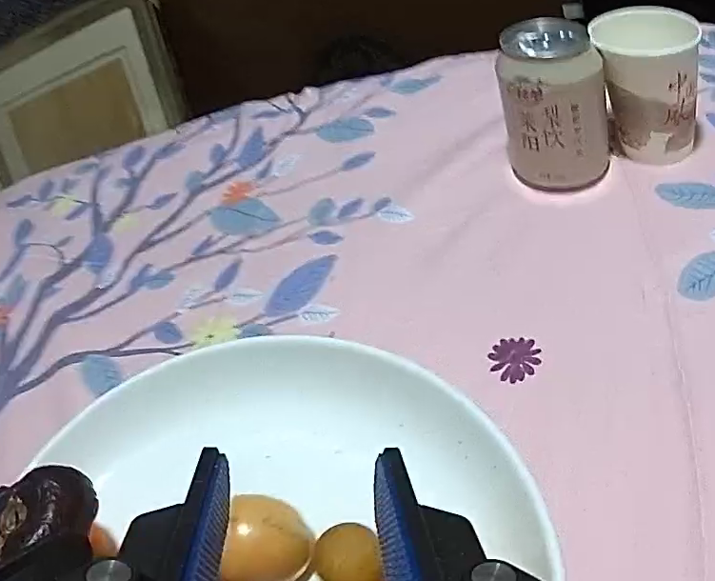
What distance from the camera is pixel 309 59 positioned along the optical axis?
119.4cm

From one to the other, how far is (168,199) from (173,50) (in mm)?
903

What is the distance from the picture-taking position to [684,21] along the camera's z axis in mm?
293

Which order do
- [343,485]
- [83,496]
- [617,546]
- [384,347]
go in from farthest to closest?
[384,347], [343,485], [617,546], [83,496]

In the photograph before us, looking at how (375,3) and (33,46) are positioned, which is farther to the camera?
(33,46)

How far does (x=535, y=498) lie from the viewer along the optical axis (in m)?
0.19

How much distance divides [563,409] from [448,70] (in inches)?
13.18

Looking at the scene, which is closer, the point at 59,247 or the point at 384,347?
the point at 384,347

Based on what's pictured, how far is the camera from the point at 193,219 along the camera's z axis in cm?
43.7

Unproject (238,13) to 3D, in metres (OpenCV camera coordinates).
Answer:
(-0.242, -0.594, 1.137)

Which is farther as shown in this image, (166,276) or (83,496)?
(166,276)

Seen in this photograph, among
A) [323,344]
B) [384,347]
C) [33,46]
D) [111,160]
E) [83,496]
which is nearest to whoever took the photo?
[83,496]

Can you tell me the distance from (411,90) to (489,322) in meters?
0.26

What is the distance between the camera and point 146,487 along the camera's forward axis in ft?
0.85

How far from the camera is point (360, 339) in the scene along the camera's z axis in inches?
12.14

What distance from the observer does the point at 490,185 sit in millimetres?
368

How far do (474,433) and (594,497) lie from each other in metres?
0.06

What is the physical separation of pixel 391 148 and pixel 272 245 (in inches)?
4.58

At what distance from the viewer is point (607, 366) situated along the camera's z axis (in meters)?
0.25

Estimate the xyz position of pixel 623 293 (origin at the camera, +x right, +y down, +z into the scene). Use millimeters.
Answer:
(137, 1, 280)

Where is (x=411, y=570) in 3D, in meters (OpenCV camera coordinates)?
(0.009, 0.041, 0.080)

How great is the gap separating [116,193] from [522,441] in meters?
0.43

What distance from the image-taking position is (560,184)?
34.1cm
